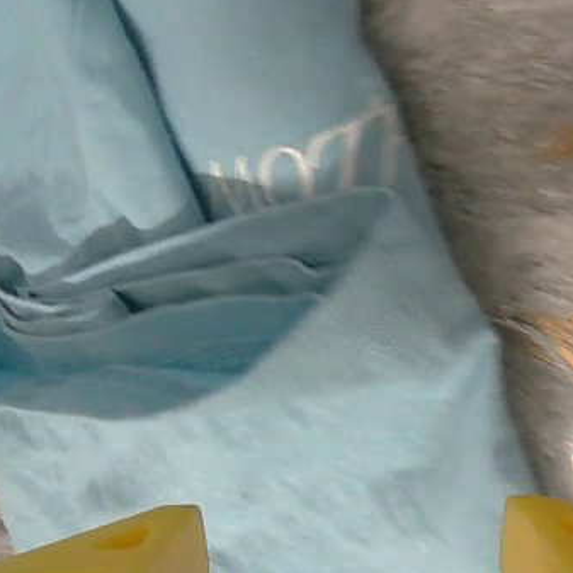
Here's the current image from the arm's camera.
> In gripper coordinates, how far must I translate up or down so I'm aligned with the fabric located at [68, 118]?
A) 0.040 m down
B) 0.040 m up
B
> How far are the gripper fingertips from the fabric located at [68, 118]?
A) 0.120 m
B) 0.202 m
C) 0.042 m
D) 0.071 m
A
